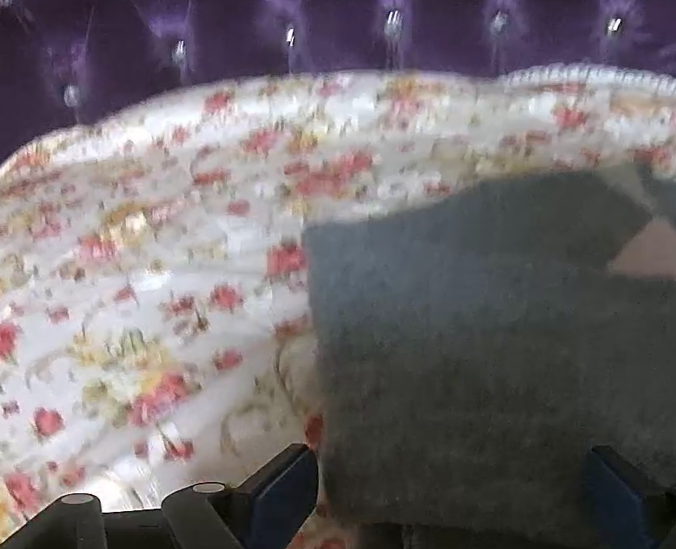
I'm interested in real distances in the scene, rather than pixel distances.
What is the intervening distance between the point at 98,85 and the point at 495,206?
390mm

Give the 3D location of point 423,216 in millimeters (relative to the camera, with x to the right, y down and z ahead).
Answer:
(36, -25, 252)

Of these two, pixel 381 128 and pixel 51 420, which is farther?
pixel 381 128

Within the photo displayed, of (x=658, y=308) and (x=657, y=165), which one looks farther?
(x=657, y=165)

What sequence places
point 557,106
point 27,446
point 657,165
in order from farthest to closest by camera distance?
point 557,106 → point 657,165 → point 27,446

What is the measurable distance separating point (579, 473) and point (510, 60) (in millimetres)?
409

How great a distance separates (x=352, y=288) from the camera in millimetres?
197

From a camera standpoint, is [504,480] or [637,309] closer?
[504,480]

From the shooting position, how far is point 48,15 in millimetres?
443

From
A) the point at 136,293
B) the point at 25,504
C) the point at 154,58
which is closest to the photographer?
the point at 25,504

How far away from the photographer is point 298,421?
179 millimetres

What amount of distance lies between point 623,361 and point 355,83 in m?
0.289

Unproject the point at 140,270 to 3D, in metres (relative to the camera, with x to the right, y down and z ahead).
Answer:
(-0.088, -0.003, 0.256)

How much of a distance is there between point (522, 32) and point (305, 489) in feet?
1.429

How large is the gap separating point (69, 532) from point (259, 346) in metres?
0.125

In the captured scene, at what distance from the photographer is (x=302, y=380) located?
7.54 inches

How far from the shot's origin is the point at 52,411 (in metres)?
0.194

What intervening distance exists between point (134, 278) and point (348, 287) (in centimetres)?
10.8

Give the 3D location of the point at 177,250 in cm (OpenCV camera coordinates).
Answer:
(-7.3, -1.1, 26.8)

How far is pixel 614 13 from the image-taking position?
42.0 centimetres

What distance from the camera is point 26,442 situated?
184mm

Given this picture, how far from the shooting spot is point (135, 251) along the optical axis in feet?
0.901

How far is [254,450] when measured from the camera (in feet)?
0.564
